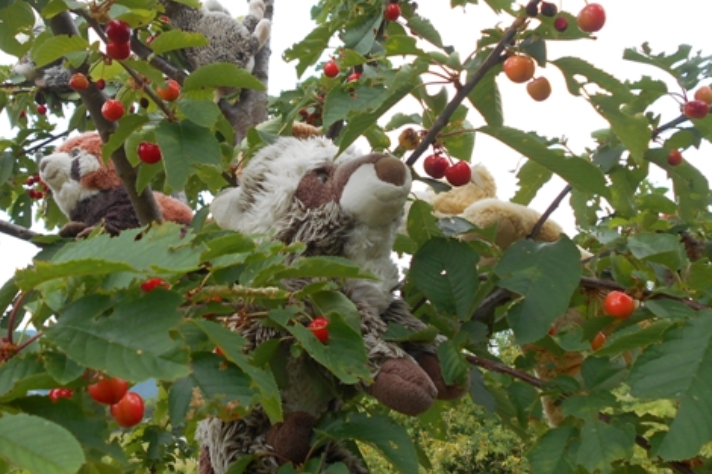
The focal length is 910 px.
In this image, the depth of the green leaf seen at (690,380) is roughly 54.4 centimetres.
